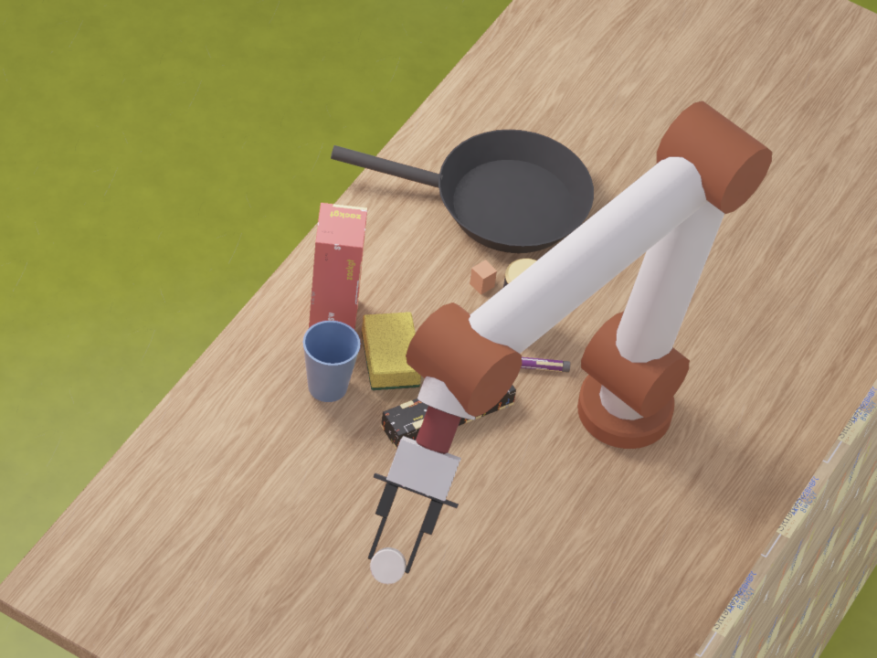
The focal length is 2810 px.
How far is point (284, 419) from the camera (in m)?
4.030
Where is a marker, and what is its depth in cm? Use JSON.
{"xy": [545, 365], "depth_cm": 411.6}
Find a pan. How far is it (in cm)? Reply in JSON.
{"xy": [502, 187], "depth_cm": 434.4}
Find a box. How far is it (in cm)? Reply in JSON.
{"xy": [337, 264], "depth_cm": 400.6}
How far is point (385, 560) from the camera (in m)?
3.747
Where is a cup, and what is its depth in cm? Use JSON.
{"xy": [330, 358], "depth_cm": 407.0}
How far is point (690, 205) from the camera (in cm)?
372.2
